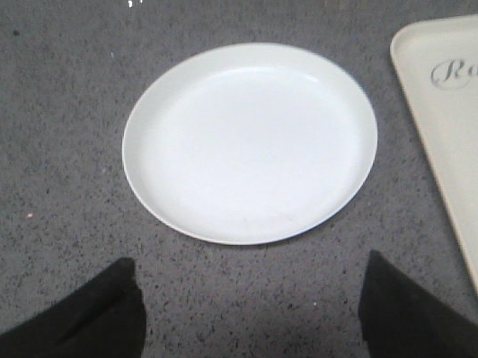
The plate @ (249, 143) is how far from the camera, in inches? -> approximately 13.5 inches
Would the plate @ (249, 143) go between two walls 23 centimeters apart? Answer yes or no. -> yes
